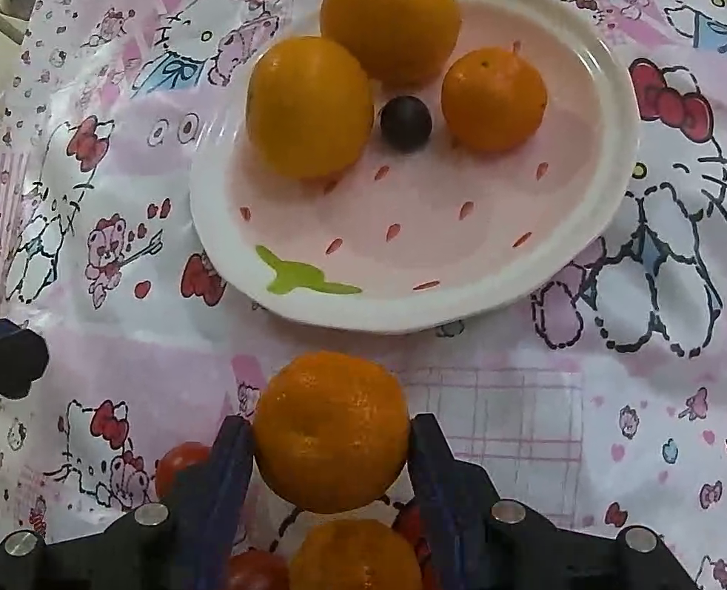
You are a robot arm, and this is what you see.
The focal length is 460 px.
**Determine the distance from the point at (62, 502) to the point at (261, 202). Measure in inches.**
7.2 inches

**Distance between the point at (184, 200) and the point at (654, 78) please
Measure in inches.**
9.3 inches

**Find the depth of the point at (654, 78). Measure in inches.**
6.2 inches

